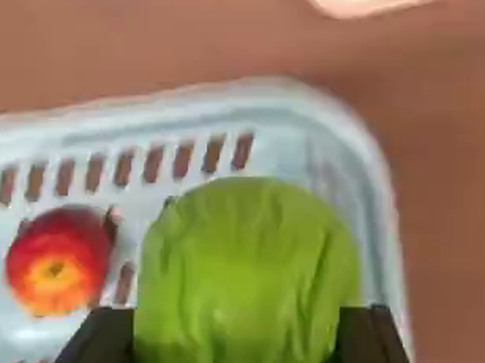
(1) Need depth of the red apple @ <57, 259> from the camera.
A: 39.6 cm
B: 76.8 cm
C: 149.1 cm
D: 289.3 cm
Solution: A
(2) How wide is the red apple @ <57, 259>, for grasping purposes?
A: 13.4 cm
B: 6.5 cm
C: 27.5 cm
D: 56.4 cm
Solution: B
(3) Estimate the distance that separates the green apple @ <242, 306> and the red apple @ <57, 259>.
A: 30.9 cm
B: 21.3 cm
Solution: A
